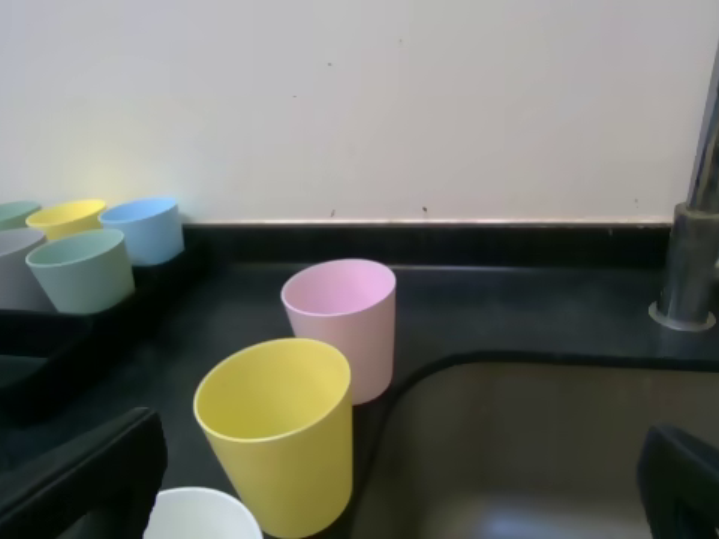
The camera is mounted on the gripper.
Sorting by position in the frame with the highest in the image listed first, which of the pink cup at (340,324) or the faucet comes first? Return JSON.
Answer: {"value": "the faucet"}
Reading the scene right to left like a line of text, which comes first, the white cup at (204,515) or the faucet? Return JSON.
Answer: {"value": "the faucet"}
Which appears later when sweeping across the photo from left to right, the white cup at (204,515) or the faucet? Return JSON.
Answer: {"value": "the faucet"}
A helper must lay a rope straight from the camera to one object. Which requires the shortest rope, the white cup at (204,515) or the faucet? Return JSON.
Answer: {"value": "the white cup"}
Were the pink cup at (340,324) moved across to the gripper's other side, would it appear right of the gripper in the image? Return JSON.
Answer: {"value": "yes"}
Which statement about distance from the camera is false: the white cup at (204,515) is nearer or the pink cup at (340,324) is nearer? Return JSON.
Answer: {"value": "the pink cup is nearer"}
